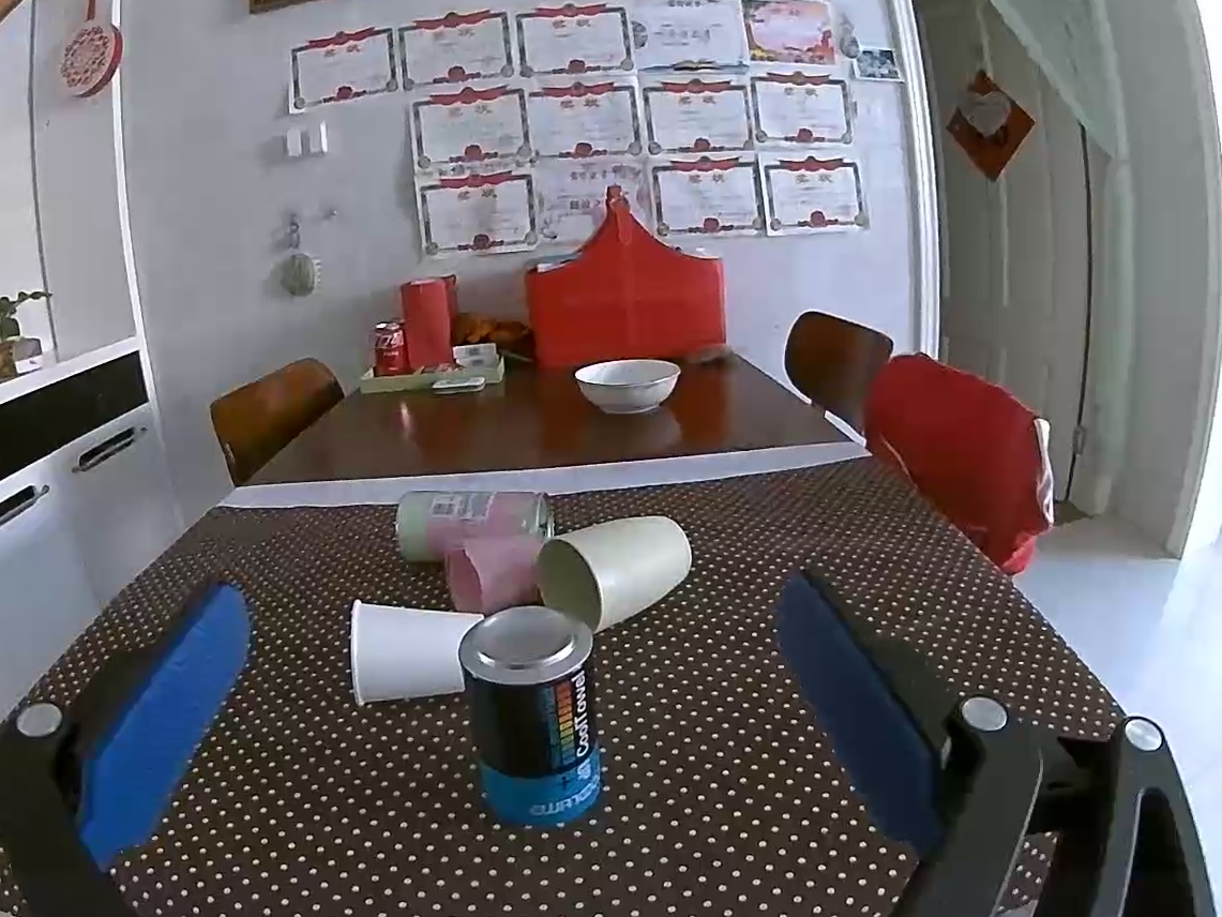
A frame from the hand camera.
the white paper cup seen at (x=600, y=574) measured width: 2.8 inches
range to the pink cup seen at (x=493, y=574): 19.3 inches
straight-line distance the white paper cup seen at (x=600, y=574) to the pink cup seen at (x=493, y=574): 3.5 inches
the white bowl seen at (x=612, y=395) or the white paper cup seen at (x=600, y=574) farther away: the white bowl
